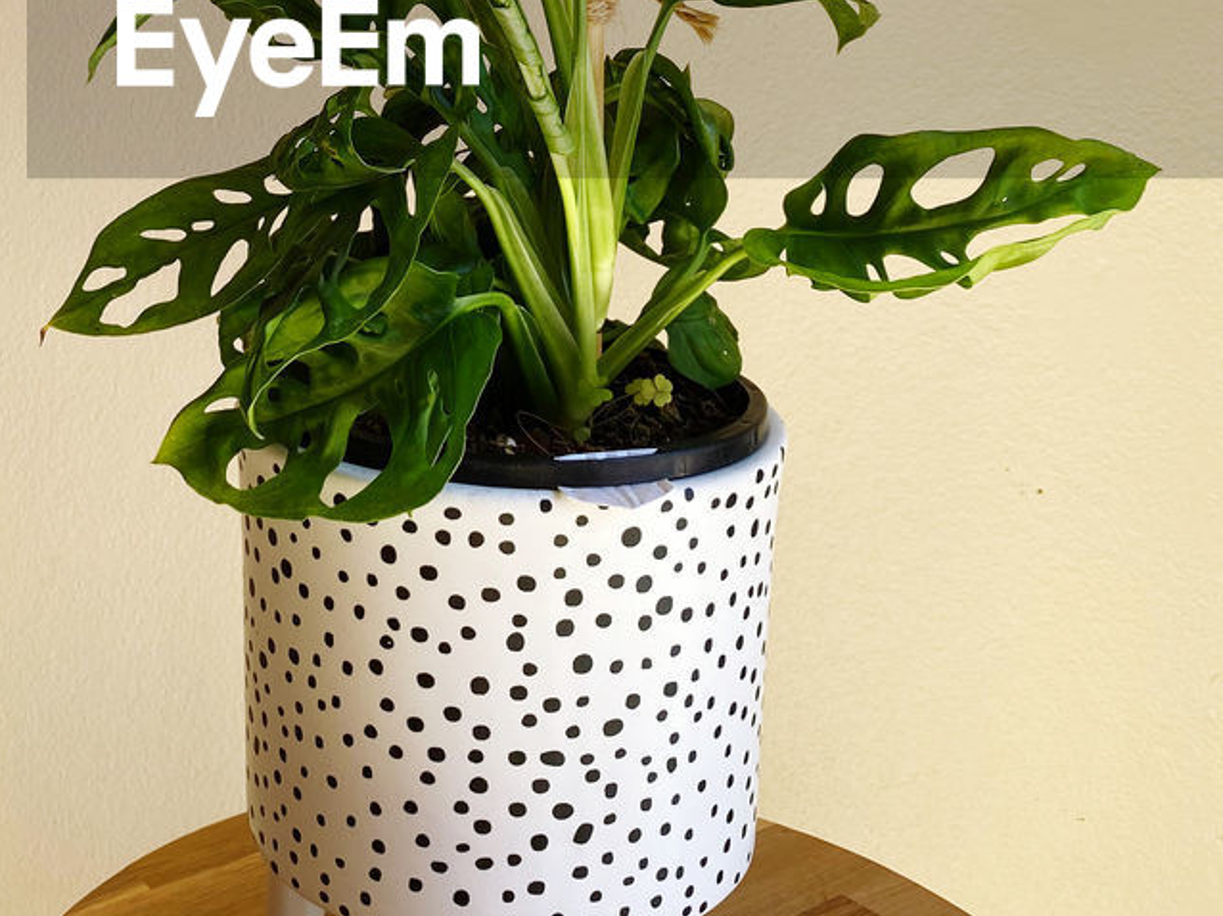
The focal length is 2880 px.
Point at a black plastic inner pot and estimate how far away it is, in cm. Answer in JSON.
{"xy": [618, 464], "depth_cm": 77.3}
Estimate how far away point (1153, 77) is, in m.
1.09
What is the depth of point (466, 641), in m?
0.78
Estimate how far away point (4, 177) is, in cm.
110.2
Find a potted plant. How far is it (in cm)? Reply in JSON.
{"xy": [495, 355], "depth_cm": 76.7}
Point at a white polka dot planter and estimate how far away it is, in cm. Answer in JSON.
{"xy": [518, 717], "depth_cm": 77.7}
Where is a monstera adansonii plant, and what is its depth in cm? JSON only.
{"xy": [547, 110], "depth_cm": 78.0}
